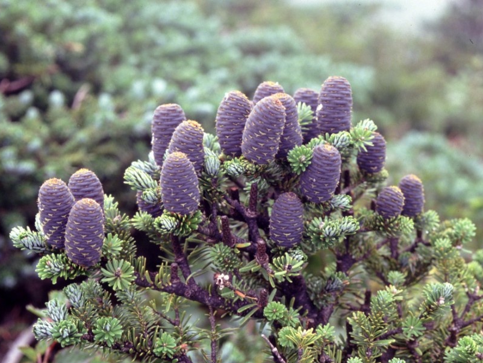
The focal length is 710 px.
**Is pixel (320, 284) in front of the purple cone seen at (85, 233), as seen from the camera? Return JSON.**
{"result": false}

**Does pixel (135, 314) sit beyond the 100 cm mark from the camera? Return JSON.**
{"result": false}

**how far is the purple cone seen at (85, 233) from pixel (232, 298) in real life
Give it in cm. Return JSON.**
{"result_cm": 14.8}

